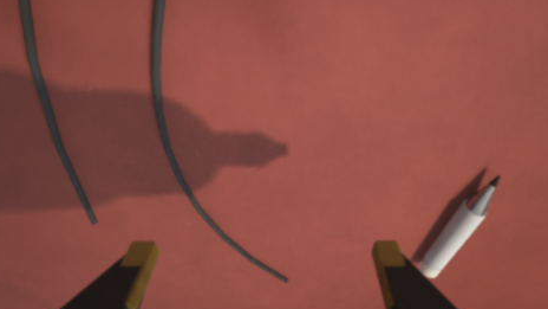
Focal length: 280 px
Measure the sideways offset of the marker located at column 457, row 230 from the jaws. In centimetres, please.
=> Roughly 11.2 cm to the right for the marker located at column 457, row 230.
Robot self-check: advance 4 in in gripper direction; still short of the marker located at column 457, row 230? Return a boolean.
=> False
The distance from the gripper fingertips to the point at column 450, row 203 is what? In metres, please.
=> approx 0.128 m
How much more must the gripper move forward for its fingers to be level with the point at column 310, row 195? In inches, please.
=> About 2.3 in.
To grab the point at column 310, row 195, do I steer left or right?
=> It's right for the point at column 310, row 195.
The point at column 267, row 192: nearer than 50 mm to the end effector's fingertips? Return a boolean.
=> False
